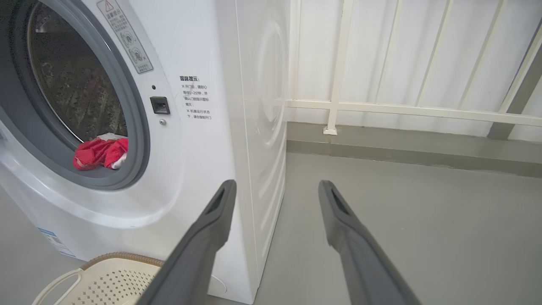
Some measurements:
What's the range from the camera to the surface at column 351, row 149? Give it in m. Leave out the unit.
1.072
Estimate how far from the lens the surface at column 189, row 246 is. Give it in m. Leave out the unit.
0.071
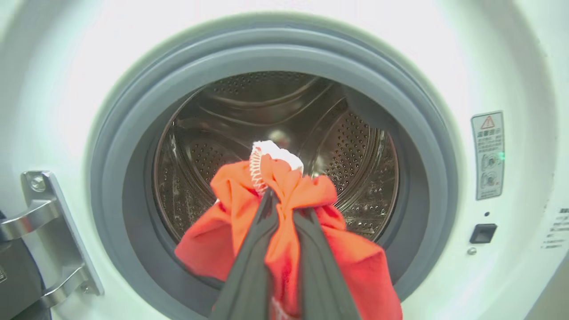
What's the range from the camera to the surface at column 79, row 119? Give it in m. Leave out the unit.
0.159
Estimate how far from the lens the surface at column 302, row 121 is. Give it in m. Leave out the unit.
0.503
